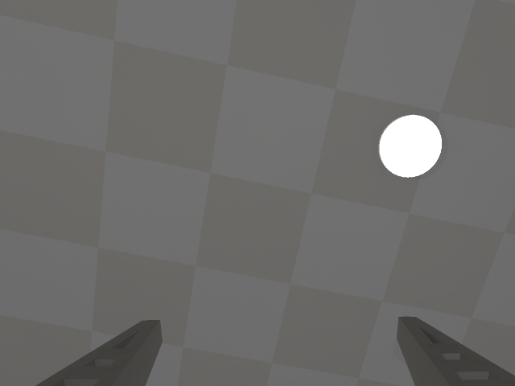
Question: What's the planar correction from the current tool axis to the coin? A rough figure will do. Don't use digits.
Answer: Right: five centimetres, up: four centimetres

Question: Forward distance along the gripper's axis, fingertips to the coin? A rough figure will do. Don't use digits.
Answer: Five centimetres

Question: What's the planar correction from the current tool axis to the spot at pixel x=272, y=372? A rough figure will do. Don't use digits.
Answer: Left: zero centimetres, down: six centimetres

